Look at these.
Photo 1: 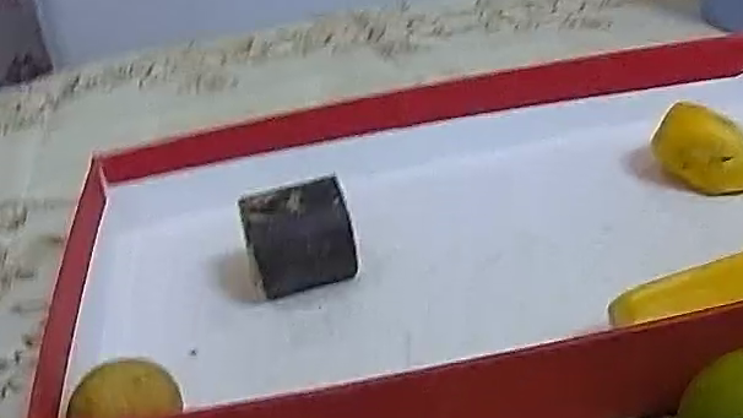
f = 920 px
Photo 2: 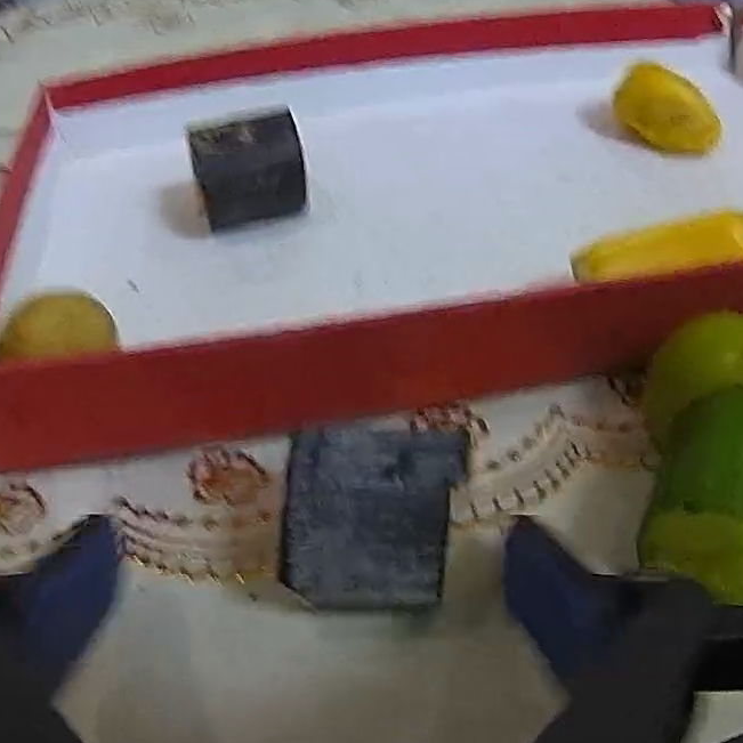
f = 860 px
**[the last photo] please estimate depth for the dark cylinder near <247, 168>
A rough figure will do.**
approximately 259 millimeters

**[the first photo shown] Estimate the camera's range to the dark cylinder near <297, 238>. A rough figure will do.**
approximately 296 millimeters

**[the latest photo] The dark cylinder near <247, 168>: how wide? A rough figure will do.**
approximately 34 millimeters

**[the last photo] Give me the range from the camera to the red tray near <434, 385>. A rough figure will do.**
approximately 200 millimeters

